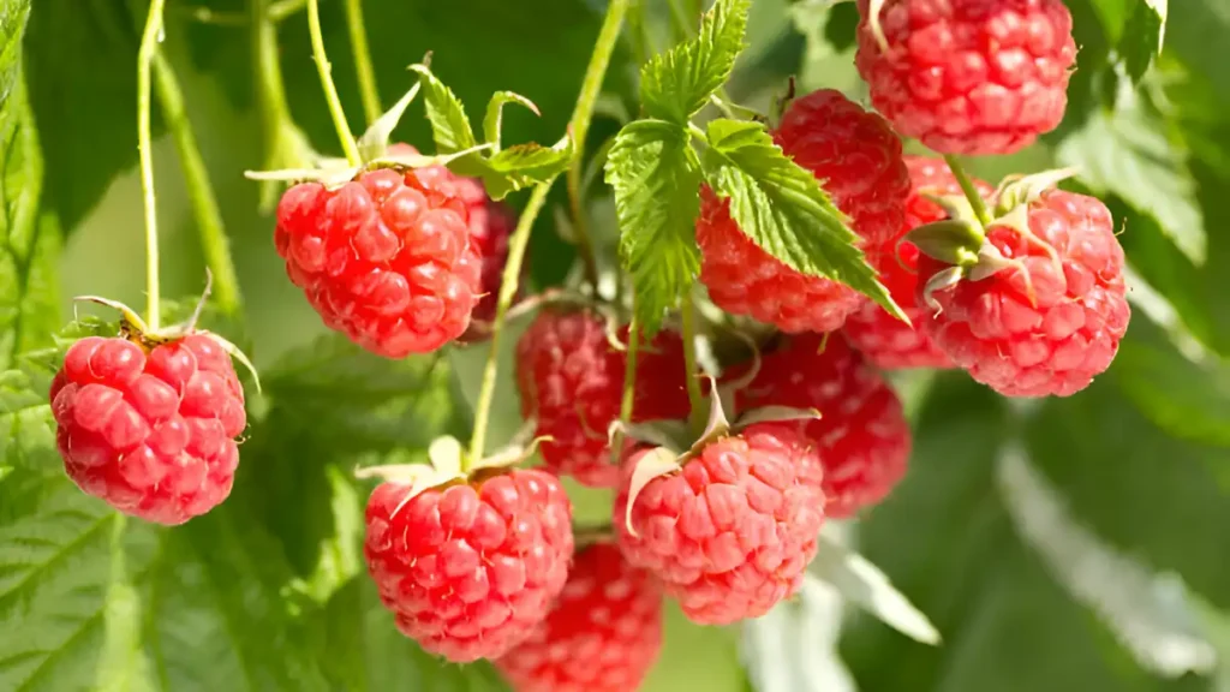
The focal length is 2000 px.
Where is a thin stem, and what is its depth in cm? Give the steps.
Location: (501, 315)
Edge pixels: (466, 467), (538, 185)
Size in pixels = sqrt((538 - 466)**2 + (467 - 185)**2) = 291 px
Actual size ~ 2.9 cm
Depth = focal length * actual size / size in pixels = 2000 * 2.9 / 291 = 19.9 cm
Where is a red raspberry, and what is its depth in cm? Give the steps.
Location: (849, 185)
Edge pixels: (744, 312), (876, 115)
Size in pixels = sqrt((876 - 744)**2 + (312 - 115)**2) = 237 px
Actual size ~ 2.2 cm
Depth = focal length * actual size / size in pixels = 2000 * 2.2 / 237 = 18.6 cm
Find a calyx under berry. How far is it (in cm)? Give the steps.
Location: (676, 449)
Edge pixels: (632, 470), (817, 410)
Size in pixels = sqrt((817 - 632)**2 + (470 - 410)**2) = 194 px
Actual size ~ 1.9 cm
Depth = focal length * actual size / size in pixels = 2000 * 1.9 / 194 = 19.6 cm
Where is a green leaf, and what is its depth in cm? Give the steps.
Location: (657, 213)
Edge pixels: (650, 119), (660, 324)
Size in pixels = sqrt((660 - 650)**2 + (324 - 119)**2) = 205 px
Actual size ~ 1.9 cm
Depth = focal length * actual size / size in pixels = 2000 * 1.9 / 205 = 18.5 cm
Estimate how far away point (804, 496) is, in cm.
19.4
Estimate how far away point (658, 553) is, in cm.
19.1
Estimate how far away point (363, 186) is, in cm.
18.3
